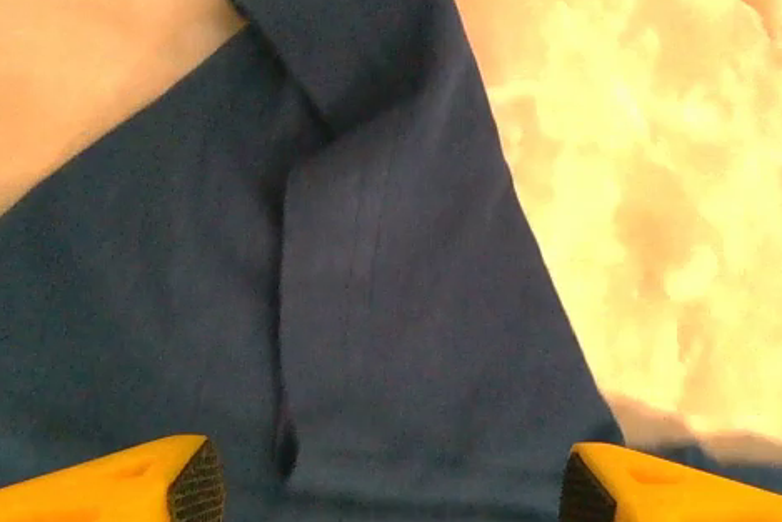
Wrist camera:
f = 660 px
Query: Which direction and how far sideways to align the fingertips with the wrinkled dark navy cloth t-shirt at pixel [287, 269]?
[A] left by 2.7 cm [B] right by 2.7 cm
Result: A
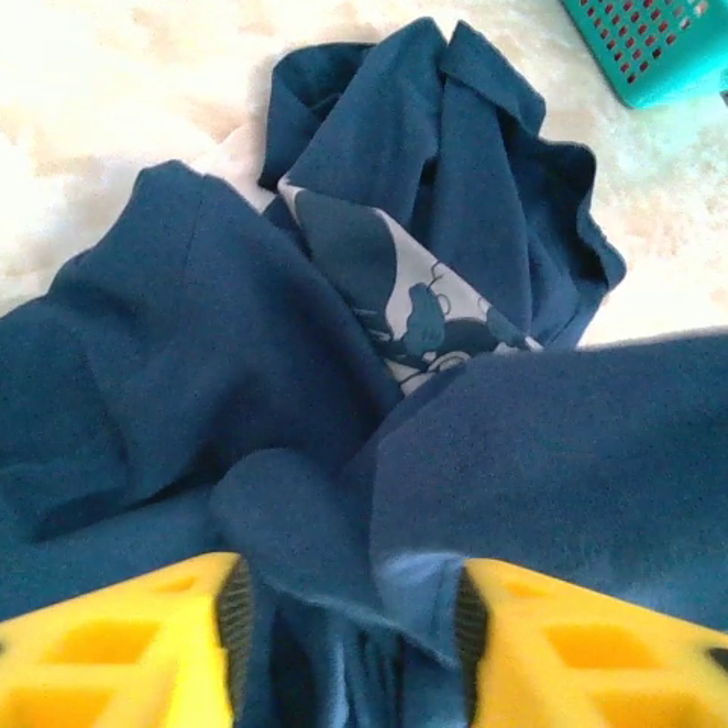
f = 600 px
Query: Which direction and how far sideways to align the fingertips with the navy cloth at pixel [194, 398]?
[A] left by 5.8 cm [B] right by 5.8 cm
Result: A
